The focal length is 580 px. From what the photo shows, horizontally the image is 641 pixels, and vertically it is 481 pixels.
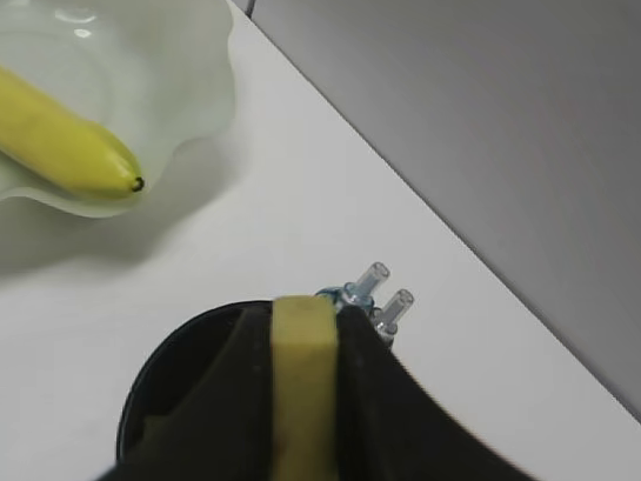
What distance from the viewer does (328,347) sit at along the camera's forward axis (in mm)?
103

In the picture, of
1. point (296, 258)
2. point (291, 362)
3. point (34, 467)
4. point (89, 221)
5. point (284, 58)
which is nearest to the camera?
point (291, 362)

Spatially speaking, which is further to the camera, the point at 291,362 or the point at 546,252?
the point at 546,252

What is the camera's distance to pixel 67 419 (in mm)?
231

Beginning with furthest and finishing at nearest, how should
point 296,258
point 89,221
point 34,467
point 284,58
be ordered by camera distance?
point 284,58, point 296,258, point 89,221, point 34,467

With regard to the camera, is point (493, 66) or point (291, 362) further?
point (493, 66)

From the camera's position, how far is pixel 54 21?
1.117 ft

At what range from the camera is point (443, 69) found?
0.306 meters

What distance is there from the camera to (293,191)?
31.9 cm

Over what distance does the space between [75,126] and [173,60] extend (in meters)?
0.097

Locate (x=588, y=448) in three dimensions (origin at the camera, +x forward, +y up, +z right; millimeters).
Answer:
(301, -106, 137)

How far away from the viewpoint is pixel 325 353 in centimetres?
10.2

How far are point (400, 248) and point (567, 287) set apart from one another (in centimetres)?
9.1

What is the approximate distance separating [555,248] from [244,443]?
274 millimetres

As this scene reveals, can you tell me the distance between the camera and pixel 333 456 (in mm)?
108

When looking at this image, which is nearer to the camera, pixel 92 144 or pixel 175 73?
pixel 92 144

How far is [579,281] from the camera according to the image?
311mm

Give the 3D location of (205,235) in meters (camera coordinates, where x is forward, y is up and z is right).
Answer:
(0.288, 0.002, -0.058)

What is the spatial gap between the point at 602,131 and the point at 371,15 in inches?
5.51

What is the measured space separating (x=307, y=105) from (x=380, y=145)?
0.053m

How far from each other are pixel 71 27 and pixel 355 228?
20.8 cm

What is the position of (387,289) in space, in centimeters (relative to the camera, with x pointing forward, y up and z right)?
(30.8, -2.6, 3.6)

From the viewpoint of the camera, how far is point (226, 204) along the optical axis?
30.2 cm
